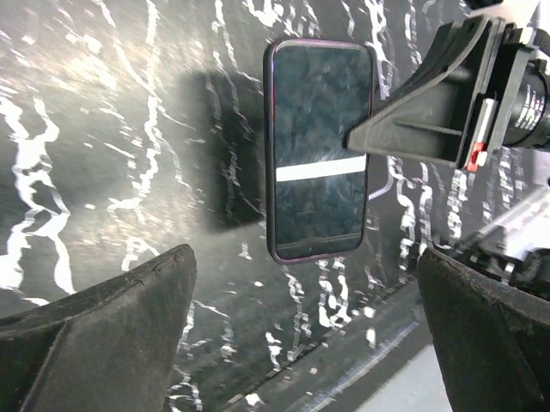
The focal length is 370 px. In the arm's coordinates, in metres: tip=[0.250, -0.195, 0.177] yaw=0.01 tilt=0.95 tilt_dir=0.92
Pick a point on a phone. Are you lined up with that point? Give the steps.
Phone: pixel (319, 70)
Spot straight below the gripper: (163, 203)
Error right in the image: about 0.071 m
Error up in the image: about 0.087 m
Image right, in the arm's axes = (cos(yaw), sin(yaw)) = (cos(0.01), sin(0.01)) = (1.000, 0.010)
Image up, in the arm's axes = (-sin(yaw), cos(yaw)) = (-0.010, 1.000)
Move = error right * image right + error up * image up = 0.071 * (1.000, 0.010) + 0.087 * (-0.010, 1.000) = (0.070, 0.088) m
Goal = tip + move = (0.250, -0.195) + (0.070, 0.088) = (0.320, -0.107) m
Distance to move = sqrt(0.070^2 + 0.088^2) = 0.112 m
Lined up (within 0.02 m)? 0.112 >= 0.02, so no
